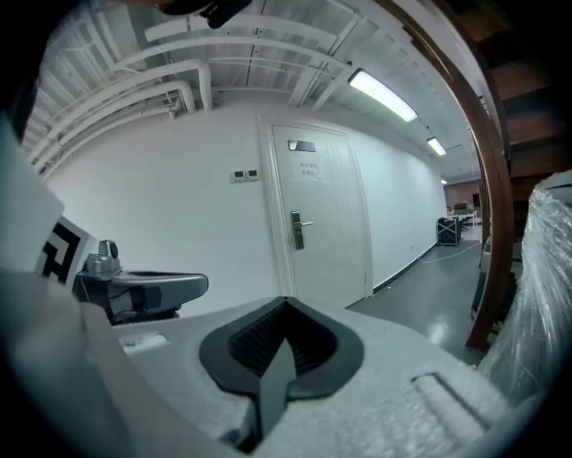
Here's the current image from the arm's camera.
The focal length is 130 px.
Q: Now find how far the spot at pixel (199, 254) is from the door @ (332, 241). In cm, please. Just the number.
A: 113.0
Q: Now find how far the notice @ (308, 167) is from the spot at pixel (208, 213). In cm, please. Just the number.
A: 93.5
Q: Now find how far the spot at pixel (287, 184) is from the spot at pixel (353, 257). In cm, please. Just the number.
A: 98.4
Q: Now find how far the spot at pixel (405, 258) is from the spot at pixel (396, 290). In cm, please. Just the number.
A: 63.5
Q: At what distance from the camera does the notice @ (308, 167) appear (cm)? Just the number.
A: 118.0
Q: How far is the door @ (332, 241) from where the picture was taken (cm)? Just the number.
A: 124.1
